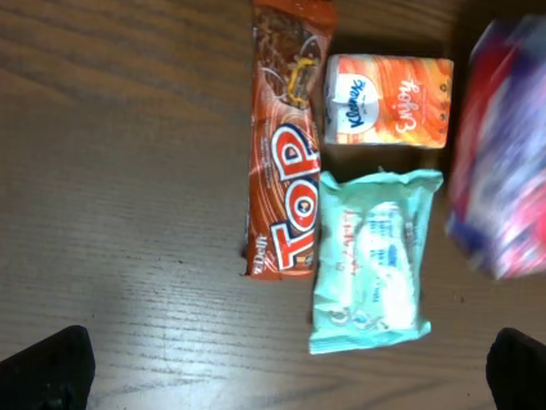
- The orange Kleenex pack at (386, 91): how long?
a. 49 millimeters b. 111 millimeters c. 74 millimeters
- c
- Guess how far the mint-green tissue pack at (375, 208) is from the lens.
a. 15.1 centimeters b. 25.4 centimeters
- b
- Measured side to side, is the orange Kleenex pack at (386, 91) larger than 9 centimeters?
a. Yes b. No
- b
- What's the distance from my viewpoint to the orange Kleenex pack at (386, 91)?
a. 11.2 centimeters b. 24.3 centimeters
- b
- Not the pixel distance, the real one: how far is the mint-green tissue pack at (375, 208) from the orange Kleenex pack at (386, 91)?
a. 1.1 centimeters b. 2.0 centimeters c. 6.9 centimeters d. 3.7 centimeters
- c
